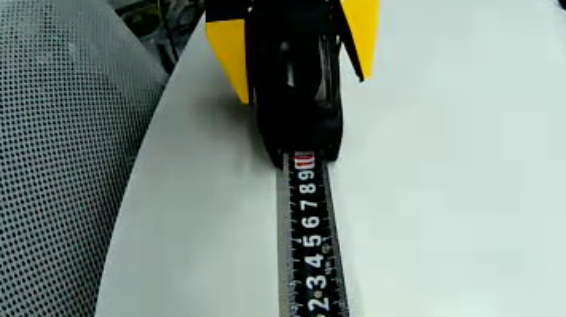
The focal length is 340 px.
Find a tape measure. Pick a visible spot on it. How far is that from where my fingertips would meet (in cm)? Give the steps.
Where the fingertips would meet: at (331, 313), depth: about 12.5 cm
Tape measure: at (316, 295), depth: about 12.9 cm
Ahead = object depth - fingertip depth = 12.9 - 12.5 = 0.4 cm
Right of the fingertips: about -0.6 cm
Down from the fingertips: about -0.7 cm
Straight-line distance = sqrt(ahead^2 + right^2 + down^2) = sqrt(0.4^2 + (-0.6)^2 + (-0.7)^2) = 1.0 cm
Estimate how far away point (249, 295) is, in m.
0.140
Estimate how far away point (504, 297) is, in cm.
13.0
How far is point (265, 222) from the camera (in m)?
0.167
